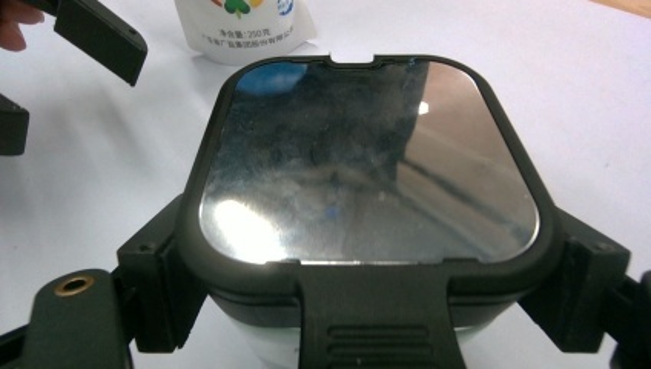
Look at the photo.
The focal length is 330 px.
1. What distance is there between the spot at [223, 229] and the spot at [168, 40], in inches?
11 in
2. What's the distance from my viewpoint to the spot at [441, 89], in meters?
0.09 m
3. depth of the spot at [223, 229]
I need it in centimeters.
6 cm
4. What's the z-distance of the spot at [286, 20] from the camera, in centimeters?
23 cm
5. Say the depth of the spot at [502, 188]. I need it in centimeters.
7 cm
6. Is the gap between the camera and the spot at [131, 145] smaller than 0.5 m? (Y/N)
Y
